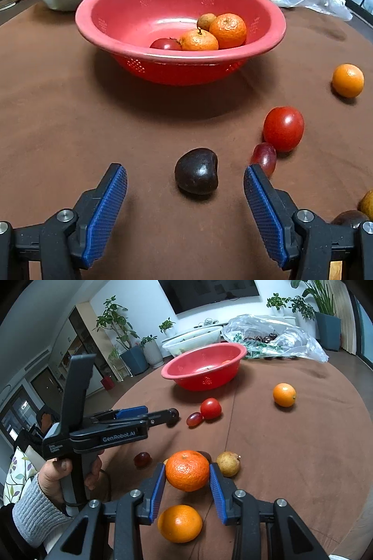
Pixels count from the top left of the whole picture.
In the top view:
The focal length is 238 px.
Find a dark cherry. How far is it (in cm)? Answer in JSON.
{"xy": [195, 173], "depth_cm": 13.3}
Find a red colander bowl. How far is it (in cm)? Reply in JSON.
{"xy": [131, 16], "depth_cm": 26.1}
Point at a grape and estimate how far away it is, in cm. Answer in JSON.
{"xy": [264, 157], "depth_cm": 14.9}
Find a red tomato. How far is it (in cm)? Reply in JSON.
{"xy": [283, 128], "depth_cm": 15.4}
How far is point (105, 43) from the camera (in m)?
0.152
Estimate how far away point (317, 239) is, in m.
0.059
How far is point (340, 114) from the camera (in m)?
0.198
